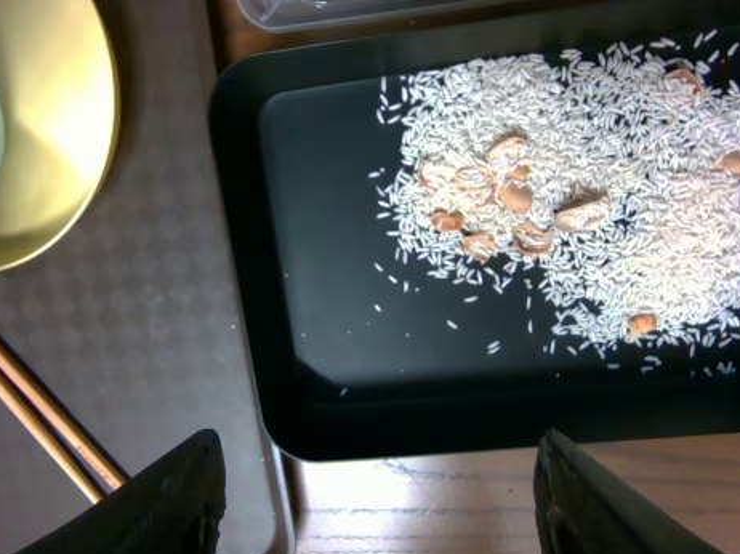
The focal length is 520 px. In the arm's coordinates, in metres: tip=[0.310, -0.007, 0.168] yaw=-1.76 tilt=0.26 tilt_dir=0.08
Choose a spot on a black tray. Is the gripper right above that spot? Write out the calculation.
Black tray: at (372, 391)
Spot straight below the gripper: (398, 293)
Offset right in the image ≈ -0.014 m
Offset up in the image ≈ -0.055 m
Image right, in the arm's axes = (cos(yaw), sin(yaw)) = (cos(-1.76), sin(-1.76)) = (-0.188, -0.982)
Image up, in the arm's axes = (-sin(yaw), cos(yaw)) = (0.982, -0.188)
Move = offset right × image right + offset up × image up = -0.014 × (-0.188, -0.982) + (-0.055) × (0.982, -0.188) = (-0.051, 0.024) m
New position = tip + move = (0.310, -0.007) + (-0.051, 0.024) = (0.259, 0.017) m
Distance to move = √((-0.051)² + 0.024²) = 0.056 m
Lined up (within 0.02 m)? 0.056 ≥ 0.02, so no
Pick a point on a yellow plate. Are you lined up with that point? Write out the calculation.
Yellow plate: at (37, 45)
Spot straight below the gripper: (398, 293)
Offset right in the image ≈ -0.180 m
Offset up in the image ≈ 0.122 m
Image right, in the arm's axes = (cos(yaw), sin(yaw)) = (cos(-1.76), sin(-1.76)) = (-0.188, -0.982)
Image up, in the arm's axes = (-sin(yaw), cos(yaw)) = (0.982, -0.188)
Move = offset right × image right + offset up × image up = -0.180 × (-0.188, -0.982) + 0.122 × (0.982, -0.188) = (0.154, 0.154) m
New position = tip + move = (0.310, -0.007) + (0.154, 0.154) = (0.464, 0.147) m
Distance to move = √(0.154² + 0.154²) = 0.218 m
Lined up (within 0.02 m)? 0.218 ≥ 0.02, so no
